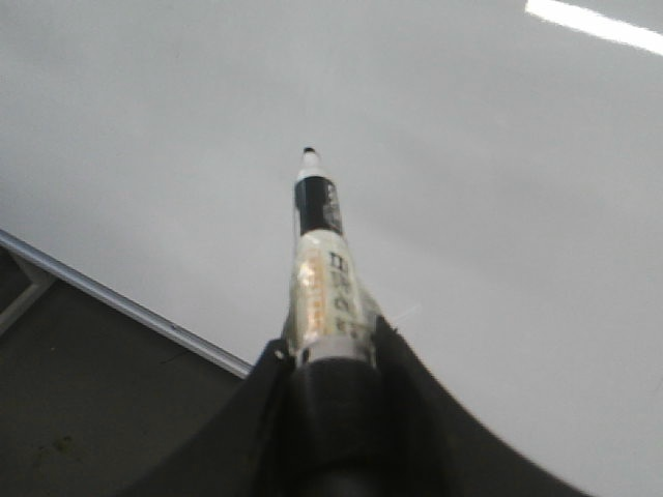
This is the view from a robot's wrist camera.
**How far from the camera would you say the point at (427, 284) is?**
36.3 centimeters

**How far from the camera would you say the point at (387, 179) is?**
35.0 centimeters

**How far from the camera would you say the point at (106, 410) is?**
110.6 centimeters

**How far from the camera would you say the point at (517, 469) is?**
6.6 centimeters

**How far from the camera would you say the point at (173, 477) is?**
6.5 centimeters

